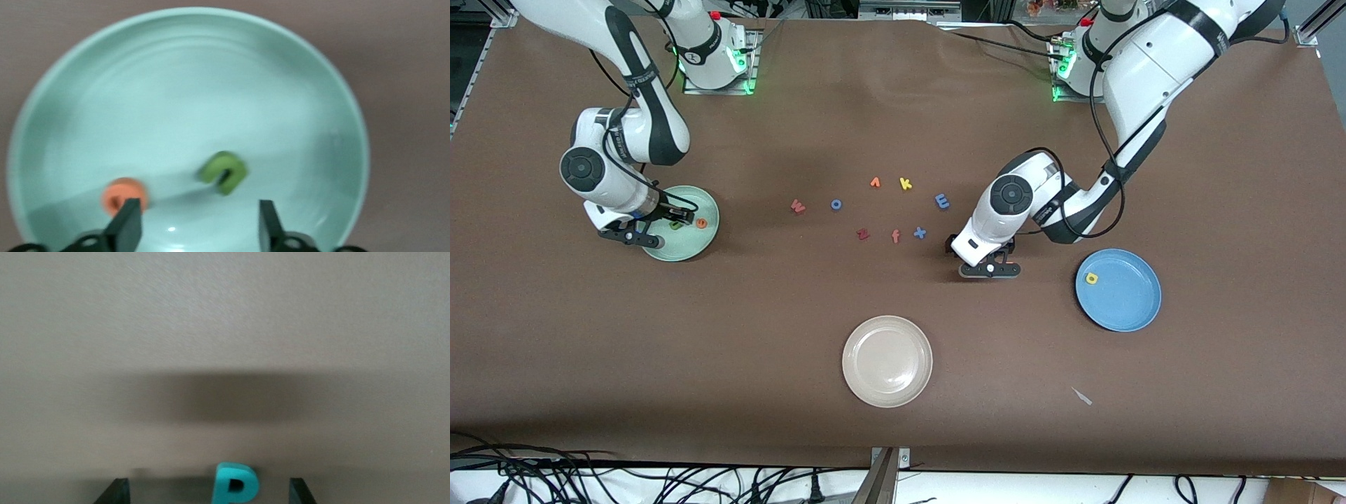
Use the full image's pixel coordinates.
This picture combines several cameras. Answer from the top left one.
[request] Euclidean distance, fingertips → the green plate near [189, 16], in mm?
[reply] 105 millimetres.
